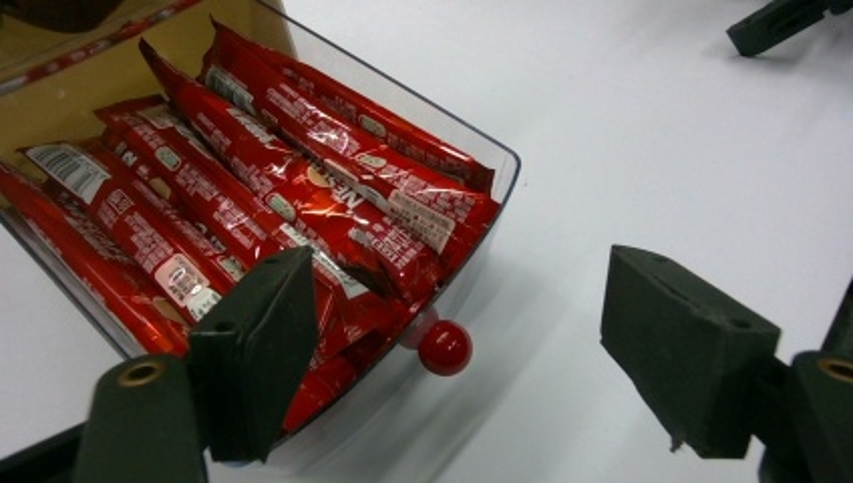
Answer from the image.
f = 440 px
required jaw opening for the small red knob @ (445, 349) ... 1.5 centimeters
depth to the small red knob @ (445, 349) ... 13.4 centimeters
